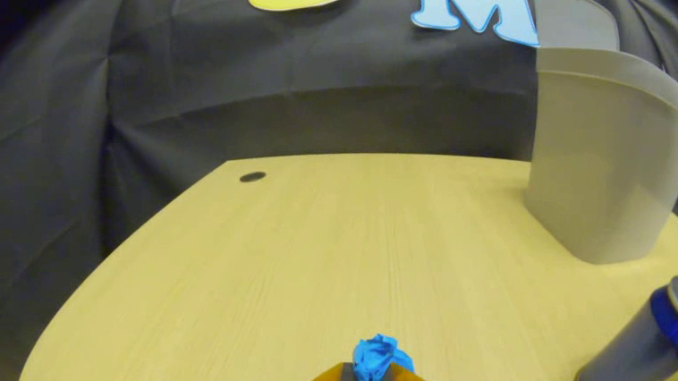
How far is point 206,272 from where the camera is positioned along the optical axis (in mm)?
304

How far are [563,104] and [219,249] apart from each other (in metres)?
0.528

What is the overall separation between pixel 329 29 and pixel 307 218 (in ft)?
1.805

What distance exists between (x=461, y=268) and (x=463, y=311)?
0.068 m

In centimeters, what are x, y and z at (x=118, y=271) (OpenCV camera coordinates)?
(-32.8, 11.2, 31.3)

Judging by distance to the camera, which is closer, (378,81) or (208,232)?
(208,232)

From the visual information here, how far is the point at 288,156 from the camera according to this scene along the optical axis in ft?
2.521

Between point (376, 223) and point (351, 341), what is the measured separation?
0.679 feet

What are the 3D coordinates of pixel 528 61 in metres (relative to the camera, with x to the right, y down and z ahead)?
(0.484, -0.430, 0.572)

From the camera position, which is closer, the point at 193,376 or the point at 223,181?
the point at 193,376

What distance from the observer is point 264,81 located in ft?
2.237

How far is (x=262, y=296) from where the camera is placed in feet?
0.858

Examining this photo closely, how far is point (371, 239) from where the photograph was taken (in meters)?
0.348

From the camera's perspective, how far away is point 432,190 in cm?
47.8

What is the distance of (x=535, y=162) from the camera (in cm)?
39.1

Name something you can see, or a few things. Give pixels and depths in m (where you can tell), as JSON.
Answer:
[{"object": "can", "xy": [643, 346]}, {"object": "paper", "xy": [376, 366], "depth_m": 0.111}]

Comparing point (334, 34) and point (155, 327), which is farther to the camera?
point (334, 34)

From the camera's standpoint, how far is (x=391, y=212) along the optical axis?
414 mm
